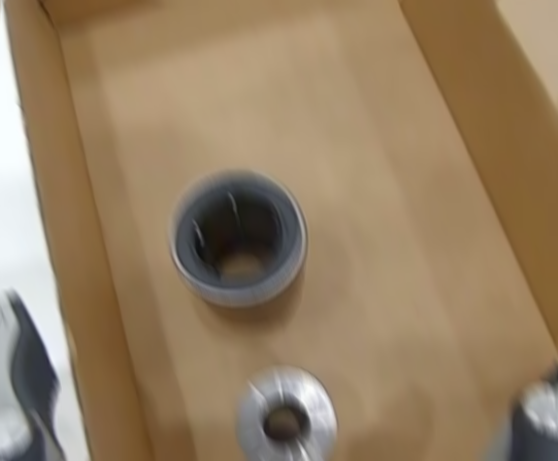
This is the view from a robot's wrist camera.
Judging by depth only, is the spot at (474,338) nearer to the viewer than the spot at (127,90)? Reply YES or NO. YES
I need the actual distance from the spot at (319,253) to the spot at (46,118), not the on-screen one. around 0.143 m
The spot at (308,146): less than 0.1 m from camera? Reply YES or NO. NO
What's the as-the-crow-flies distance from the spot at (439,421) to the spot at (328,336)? around 0.065 m
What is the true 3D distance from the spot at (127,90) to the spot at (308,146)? around 0.108 m
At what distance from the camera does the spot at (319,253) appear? around 0.248 m
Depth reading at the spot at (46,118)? around 0.234 m
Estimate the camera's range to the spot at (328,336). around 0.235 m
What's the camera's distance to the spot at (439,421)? around 0.219 m
